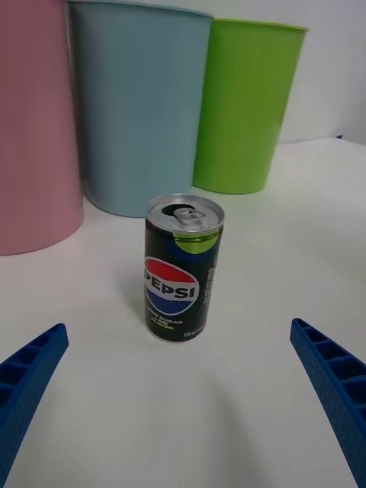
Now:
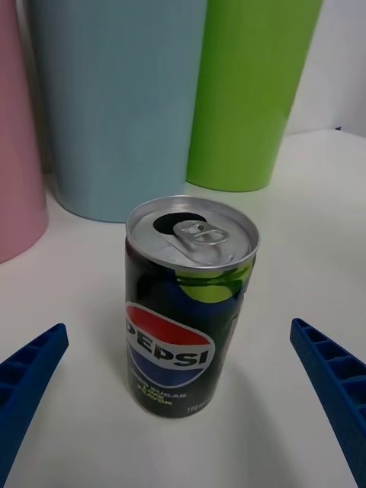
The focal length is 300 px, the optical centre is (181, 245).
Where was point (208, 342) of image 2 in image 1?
[194, 281]
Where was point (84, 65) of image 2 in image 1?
[115, 100]
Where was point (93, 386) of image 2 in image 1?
[121, 322]
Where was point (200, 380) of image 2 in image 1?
[191, 311]
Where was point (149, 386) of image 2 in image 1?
[158, 316]
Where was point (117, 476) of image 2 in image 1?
[138, 368]
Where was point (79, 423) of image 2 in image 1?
[113, 341]
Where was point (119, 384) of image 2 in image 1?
[139, 322]
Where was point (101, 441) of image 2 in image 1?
[128, 351]
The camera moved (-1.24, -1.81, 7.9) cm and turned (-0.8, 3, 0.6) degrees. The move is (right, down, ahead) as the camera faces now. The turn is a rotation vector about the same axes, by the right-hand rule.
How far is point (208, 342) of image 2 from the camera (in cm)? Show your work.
Same point in image 1: (194, 281)
Lens distortion: small
With the camera's turn undone = (194, 281) rotated by (0.8, -3, -0.6) degrees = (179, 277)
Disparity in y = 277 − 342 = -65 px
Pixels from centre = 277 − 245 = 32 px
Depth = (focal length × move down − pixels from centre × move ahead) ÷ disparity = (300 × (-1.81) − 32 × 7.9) ÷ (-65) = (-543 − 252.8) ÷ (-65) = -795.8 ÷ (-65) = 12.2 cm
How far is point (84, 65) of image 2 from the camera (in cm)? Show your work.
Same point in image 1: (115, 100)
Lens distortion: small
With the camera's turn undone = (115, 100) rotated by (0.8, -3, -0.6) degrees = (96, 94)
Disparity in y = 94 − 65 = 29 px
Pixels from centre = 94 − 245 = -151 px
Depth = (focal length × move down − pixels from centre × move ahead) ÷ disparity = (300 × (-1.81) − (-151) × 7.9) ÷ 29 = (-543 − (-1192.9)) ÷ 29 = 649.9 ÷ 29 = 22.4 cm
